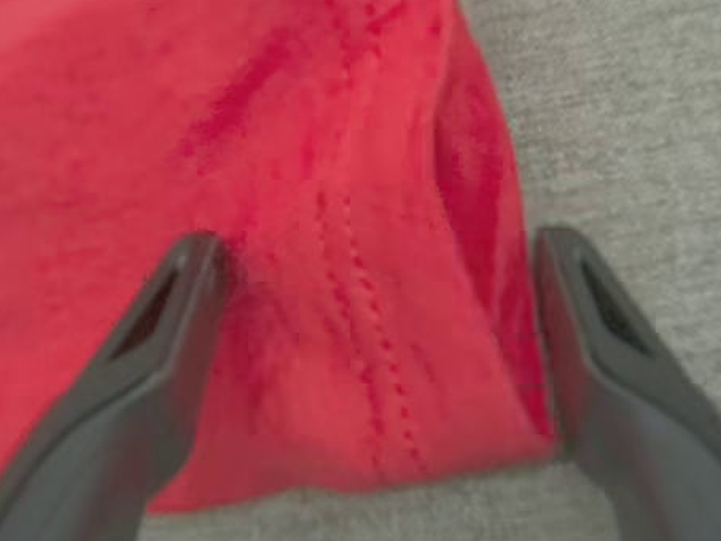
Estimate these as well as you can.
camera to the spot at 540,220 distance pls
Report lengths in millimeters. Roughly is fine. -> 103 mm or so.
What is the depth value of the spot at 427,104 (millimeters)? Roughly is fine. -> Depth: 94 mm.
Next, the distance between the spot at 139,441 and the spot at 358,16. Report lengths in millimeters. Roughly is fine. -> approx 60 mm
Tell me the distance from the camera to the spot at 358,16. Report lengths in millimeters. Roughly is fine. -> I'd say 103 mm.
How far away from the viewer does the spot at 139,441 sit (millimeters)? Roughly is fine. -> I'd say 81 mm.
Report the depth value at the spot at 532,366. Report lengths in millimeters. Roughly is fine. -> About 99 mm.
